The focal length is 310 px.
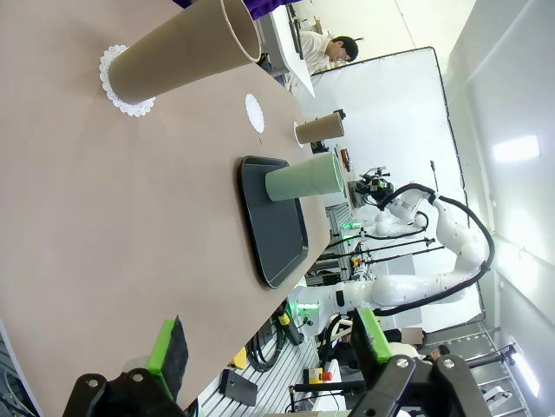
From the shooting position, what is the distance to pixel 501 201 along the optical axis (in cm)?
297.7

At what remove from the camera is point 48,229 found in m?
0.209

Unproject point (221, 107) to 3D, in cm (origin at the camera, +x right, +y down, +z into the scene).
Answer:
(-9.5, -20.2, 56.1)

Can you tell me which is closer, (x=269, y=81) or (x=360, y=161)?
(x=269, y=81)

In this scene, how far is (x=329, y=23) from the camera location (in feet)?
12.155

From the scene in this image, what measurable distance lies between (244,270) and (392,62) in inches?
119.16

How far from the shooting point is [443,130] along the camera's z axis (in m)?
2.718

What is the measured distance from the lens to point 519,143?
2.441 metres

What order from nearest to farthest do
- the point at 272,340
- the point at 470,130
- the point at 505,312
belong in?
1. the point at 272,340
2. the point at 505,312
3. the point at 470,130

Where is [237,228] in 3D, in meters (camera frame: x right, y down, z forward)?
(-0.059, 0.023, 0.529)

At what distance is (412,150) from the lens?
2.819 metres

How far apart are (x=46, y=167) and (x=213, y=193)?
11.07 inches

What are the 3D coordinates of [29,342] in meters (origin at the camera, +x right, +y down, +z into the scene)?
(-0.178, 0.093, 0.168)

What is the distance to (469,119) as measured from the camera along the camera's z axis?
132.74 inches

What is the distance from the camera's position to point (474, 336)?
2.707m

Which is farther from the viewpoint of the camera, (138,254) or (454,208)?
(454,208)

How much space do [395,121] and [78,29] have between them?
303.0cm

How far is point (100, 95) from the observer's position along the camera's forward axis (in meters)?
0.282

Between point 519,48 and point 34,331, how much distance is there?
3.538 m

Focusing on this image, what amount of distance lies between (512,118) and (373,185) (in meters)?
2.613

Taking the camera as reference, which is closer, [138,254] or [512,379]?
[138,254]

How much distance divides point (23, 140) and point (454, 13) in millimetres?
4733

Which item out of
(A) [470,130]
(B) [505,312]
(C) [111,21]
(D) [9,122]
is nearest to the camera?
(D) [9,122]
